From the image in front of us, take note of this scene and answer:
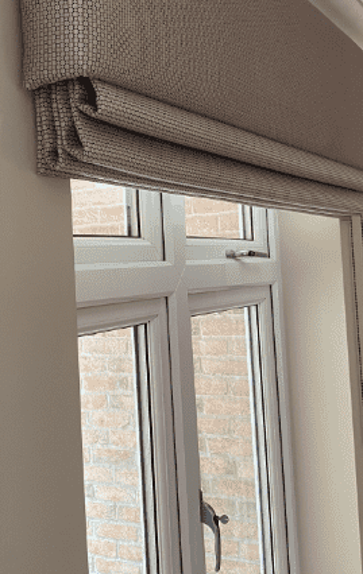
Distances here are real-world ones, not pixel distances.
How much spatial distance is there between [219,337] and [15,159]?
3.65 ft

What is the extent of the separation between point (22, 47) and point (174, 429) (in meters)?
0.94

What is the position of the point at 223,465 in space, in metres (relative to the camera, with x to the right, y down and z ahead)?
(0.10, 0.43, 1.99)

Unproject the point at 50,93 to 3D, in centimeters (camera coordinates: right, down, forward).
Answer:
(-16, -24, 99)

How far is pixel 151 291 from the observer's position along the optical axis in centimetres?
158

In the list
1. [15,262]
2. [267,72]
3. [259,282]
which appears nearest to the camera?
[15,262]

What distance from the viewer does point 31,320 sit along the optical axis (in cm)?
100

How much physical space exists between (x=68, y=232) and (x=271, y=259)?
1312 mm

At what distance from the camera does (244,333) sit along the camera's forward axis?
2.18m

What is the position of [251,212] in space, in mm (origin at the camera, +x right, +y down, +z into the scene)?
(201, -214, 2281)

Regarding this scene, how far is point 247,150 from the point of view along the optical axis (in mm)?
1385

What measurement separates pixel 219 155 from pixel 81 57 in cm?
44

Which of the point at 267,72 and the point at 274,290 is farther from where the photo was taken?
the point at 274,290

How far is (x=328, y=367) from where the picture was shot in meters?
2.37

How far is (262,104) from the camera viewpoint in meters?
1.45

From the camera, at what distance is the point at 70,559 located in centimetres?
106

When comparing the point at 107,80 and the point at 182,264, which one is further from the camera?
the point at 182,264

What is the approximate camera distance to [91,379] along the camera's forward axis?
1503 mm

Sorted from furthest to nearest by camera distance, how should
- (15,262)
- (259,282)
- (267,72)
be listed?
1. (259,282)
2. (267,72)
3. (15,262)

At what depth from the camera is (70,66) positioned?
94 cm

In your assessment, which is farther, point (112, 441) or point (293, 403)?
point (293, 403)

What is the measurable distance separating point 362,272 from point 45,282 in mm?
1743

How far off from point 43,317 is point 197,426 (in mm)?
893
